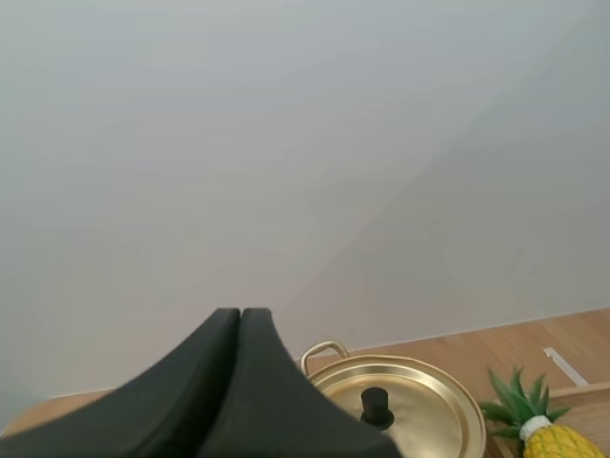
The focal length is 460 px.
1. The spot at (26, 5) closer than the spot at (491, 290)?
Yes
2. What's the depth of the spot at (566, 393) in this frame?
46 cm
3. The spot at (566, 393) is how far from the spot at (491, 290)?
16 cm
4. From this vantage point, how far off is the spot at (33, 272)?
53 cm
